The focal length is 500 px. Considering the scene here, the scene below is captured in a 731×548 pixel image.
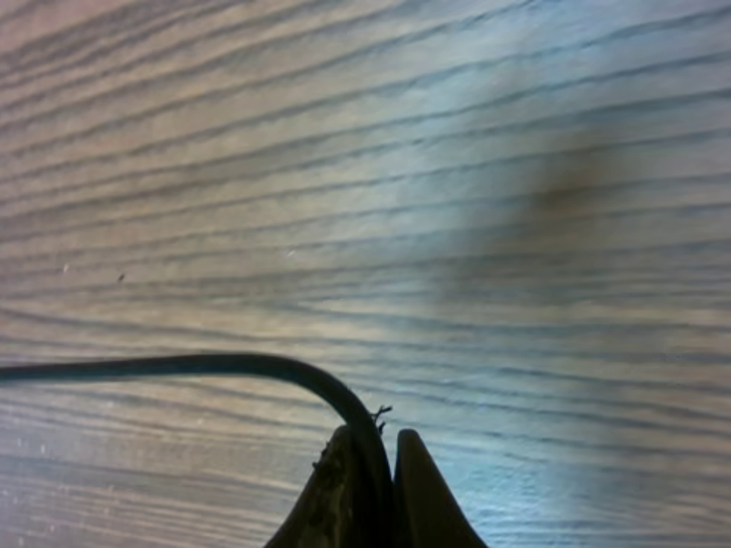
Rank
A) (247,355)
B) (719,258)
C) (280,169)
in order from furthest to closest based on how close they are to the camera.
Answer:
(247,355), (280,169), (719,258)

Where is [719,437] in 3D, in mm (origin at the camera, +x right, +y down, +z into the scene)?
(101, 47, 135)

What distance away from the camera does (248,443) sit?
0.186m

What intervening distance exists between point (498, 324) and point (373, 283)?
0.040 metres

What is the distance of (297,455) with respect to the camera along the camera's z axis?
0.595 feet

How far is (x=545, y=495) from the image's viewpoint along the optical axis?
6.14 inches

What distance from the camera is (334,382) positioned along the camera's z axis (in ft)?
0.553

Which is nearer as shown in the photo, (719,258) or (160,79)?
(719,258)

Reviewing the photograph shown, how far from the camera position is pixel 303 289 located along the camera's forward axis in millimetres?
163

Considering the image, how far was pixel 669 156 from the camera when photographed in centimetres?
12.2

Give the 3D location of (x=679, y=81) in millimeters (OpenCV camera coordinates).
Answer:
(78, -48, 117)

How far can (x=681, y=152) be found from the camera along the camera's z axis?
0.395 ft

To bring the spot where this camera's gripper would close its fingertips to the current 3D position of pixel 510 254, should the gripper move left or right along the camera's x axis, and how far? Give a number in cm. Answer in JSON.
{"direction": "right", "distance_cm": 3.7}

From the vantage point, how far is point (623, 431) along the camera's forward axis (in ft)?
0.469

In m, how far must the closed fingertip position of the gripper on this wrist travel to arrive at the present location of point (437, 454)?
0.076

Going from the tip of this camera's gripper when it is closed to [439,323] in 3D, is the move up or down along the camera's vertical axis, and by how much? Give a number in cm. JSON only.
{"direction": "up", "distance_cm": 1.9}

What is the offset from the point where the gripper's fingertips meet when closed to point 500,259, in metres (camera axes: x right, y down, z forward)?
(0.034, -0.039, 0.046)

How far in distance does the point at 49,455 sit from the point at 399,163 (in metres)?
0.201

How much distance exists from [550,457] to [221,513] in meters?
0.131

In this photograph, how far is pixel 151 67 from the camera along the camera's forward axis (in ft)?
0.521

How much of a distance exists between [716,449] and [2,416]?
0.902 ft

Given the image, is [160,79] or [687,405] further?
[160,79]

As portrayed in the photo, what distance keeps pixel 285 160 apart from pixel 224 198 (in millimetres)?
25

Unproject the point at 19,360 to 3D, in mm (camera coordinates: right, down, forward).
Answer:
(-143, 36, 211)

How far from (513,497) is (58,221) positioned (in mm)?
188

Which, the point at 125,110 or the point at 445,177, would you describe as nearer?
the point at 445,177

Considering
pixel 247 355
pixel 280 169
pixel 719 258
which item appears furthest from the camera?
pixel 247 355
